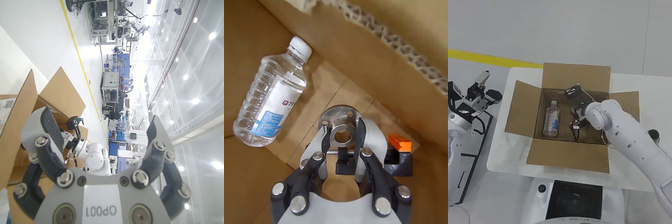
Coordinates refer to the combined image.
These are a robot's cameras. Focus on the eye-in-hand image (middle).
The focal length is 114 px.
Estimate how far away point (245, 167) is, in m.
0.181
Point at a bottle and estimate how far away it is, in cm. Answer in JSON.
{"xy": [271, 95], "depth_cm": 15.6}
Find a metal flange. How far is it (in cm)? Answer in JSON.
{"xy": [336, 114], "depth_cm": 14.8}
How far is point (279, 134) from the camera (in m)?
0.233
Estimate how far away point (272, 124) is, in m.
0.177
